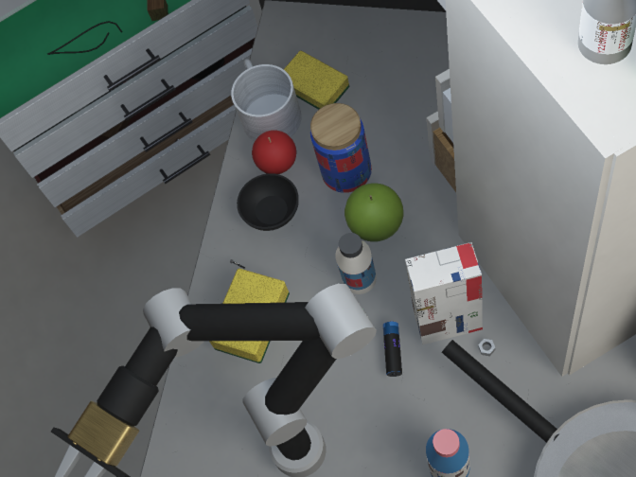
### distance the spot at <269, 216> and the mug @ <264, 98>
Give it in m.
approx 0.20 m

### whether the mug @ <264, 98> is farther from the viewer than the box @ <446, 292>
Write 1 for yes and 0 for no.
1

### depth from camera for the jar @ <341, 148>
Give it in m.
The depth is 1.38 m.

### Does the spot at <515, 397> fall at a range of less than 3 m from the camera? Write 1 for yes and 0 for no.
1

